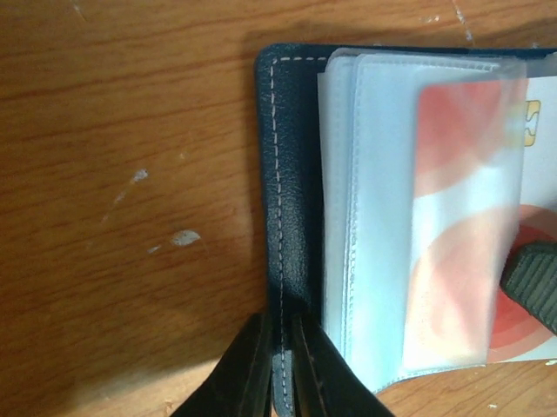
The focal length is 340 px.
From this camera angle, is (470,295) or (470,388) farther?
(470,388)

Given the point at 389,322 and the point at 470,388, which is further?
the point at 470,388

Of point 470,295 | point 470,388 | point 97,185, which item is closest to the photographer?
point 97,185

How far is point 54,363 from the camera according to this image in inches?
3.21

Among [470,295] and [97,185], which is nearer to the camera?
[97,185]

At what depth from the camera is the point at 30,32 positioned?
0.211ft

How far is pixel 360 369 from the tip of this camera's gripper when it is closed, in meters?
0.025

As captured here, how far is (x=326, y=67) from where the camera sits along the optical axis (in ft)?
0.244

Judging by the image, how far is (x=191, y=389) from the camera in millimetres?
95

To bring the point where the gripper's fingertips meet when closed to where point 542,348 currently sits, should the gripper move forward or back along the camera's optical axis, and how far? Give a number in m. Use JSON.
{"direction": "forward", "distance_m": 0.019}

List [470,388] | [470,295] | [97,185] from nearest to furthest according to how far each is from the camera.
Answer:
[97,185] → [470,295] → [470,388]

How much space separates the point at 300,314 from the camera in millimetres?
90

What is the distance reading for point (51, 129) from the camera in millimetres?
69

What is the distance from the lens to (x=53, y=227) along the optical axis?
0.243ft

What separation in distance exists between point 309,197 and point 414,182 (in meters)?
0.026

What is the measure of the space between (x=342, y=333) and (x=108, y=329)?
6.0cm

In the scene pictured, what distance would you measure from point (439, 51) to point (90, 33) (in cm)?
8.3

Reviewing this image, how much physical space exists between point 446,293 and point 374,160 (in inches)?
1.84

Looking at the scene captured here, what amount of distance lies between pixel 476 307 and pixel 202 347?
0.263ft

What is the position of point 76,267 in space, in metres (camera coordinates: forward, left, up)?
(0.077, 0.046, -0.013)

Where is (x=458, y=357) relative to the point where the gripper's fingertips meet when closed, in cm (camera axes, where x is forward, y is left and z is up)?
(0.9, -5.5, -1.1)

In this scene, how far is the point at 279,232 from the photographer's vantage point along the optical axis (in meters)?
0.087

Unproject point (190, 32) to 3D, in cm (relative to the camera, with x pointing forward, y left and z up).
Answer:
(7.2, 1.8, 3.8)

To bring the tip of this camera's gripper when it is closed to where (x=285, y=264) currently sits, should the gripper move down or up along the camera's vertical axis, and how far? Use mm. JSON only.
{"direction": "up", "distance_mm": 20}

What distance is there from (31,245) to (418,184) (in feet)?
0.298

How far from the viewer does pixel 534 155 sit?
0.091m

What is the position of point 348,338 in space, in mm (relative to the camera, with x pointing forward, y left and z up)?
(92, -20, -35)
